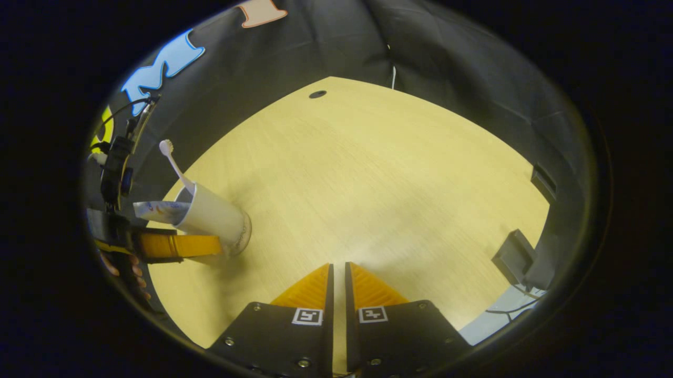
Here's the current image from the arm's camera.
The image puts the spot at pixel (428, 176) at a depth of 20.8 cm.
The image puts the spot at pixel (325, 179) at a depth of 25.1 cm.
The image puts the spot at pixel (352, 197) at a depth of 22.4 cm.
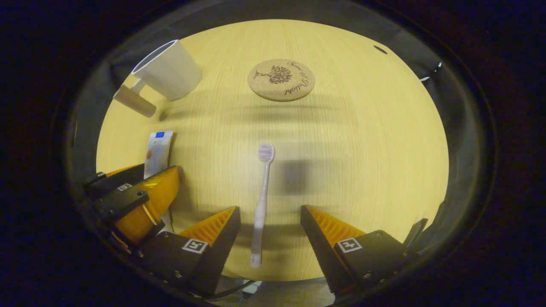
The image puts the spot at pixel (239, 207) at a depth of 14.1 cm.
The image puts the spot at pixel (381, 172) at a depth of 14.0 cm.
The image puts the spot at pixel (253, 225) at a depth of 13.8 cm.
